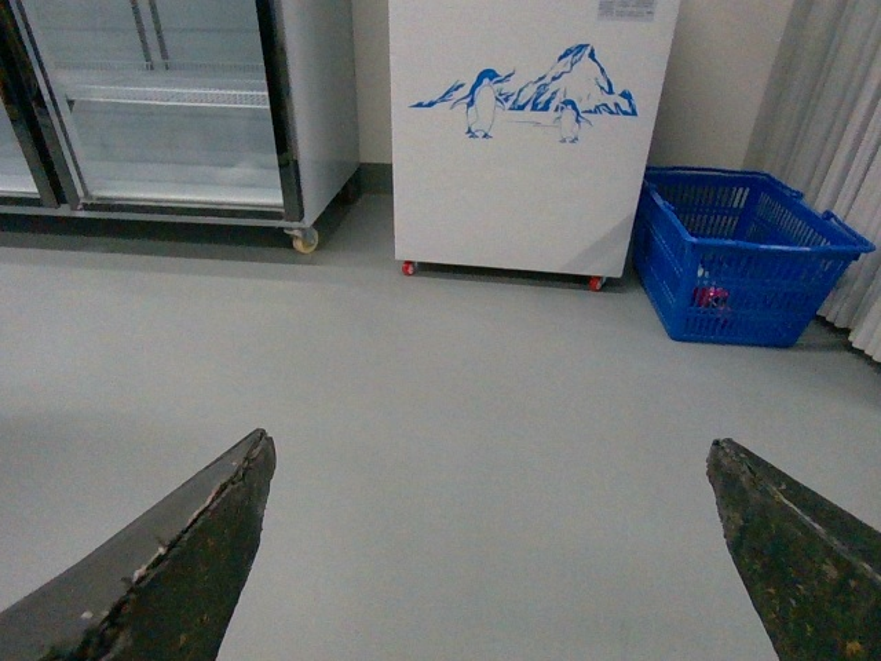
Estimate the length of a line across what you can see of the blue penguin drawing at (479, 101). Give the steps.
Real span ≈ 12.0 cm
Edge pixels: (467, 131), (493, 70)
Apparent span = sqrt((493 - 467)^2 + (131 - 70)^2) = 66 px
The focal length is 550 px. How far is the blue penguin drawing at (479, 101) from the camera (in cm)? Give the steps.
Distance from the camera = focal length * real span / apparent span = 550 * 12.0 / 66 = 100.0 cm
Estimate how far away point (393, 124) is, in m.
1.082
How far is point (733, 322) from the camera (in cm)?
101.8
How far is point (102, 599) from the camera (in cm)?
6.1
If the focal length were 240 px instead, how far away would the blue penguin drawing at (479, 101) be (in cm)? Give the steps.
Distance from the camera = focal length * real span / apparent span = 240 * 12.0 / 66 = 43.6 cm
